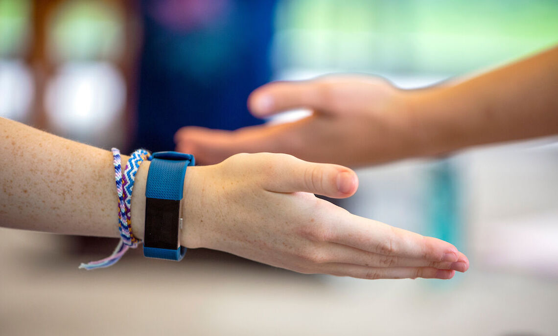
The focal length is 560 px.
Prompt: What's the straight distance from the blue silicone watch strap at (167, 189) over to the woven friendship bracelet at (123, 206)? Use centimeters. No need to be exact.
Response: approx. 3 centimeters

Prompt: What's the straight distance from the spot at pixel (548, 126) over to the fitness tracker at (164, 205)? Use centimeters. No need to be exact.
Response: approx. 30 centimeters

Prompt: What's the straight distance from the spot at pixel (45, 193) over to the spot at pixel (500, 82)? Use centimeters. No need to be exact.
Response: approx. 35 centimeters

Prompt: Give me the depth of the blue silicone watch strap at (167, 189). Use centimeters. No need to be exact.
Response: approx. 32 centimeters

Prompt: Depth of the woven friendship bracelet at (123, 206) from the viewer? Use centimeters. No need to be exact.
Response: approx. 33 centimeters

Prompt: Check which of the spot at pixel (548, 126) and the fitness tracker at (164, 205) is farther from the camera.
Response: the spot at pixel (548, 126)

